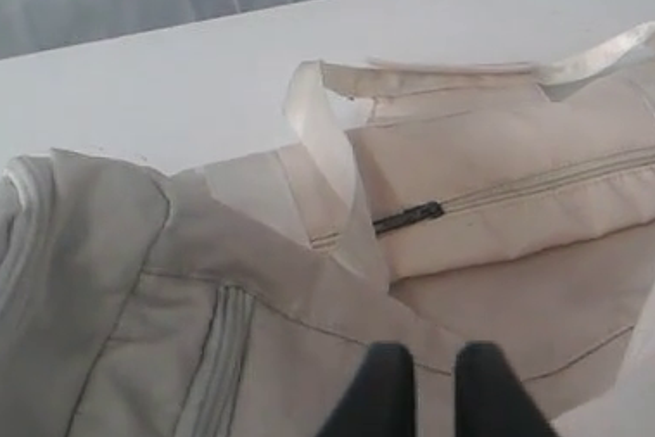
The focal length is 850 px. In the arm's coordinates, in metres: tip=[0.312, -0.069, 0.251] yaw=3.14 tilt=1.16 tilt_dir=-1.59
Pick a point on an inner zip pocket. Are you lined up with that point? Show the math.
Inner zip pocket: pixel (527, 189)
Spot straight below the gripper: below the image
Error right in the image ≈ 0.063 m
Error up in the image ≈ 0.258 m
Image right, in the arm's axes = (cos(yaw), sin(yaw)) = (cos(3.14), sin(3.14)) = (-1.000, 0.002)
Image up, in the arm's axes = (-sin(yaw), cos(yaw)) = (-0.002, -1.000)
Move = error right · image right + error up · image up = 0.063 · (-1.000, 0.002) + 0.258 · (-0.002, -1.000) = (-0.064, -0.258) m
Goal = tip + move = (0.312, -0.069) + (-0.064, -0.258) = (0.248, -0.327) m
Length of the move = √((-0.064)² + (-0.258)²) = 0.266 m
Lined up (within 0.02 m)? 0.266 ≥ 0.02, so no
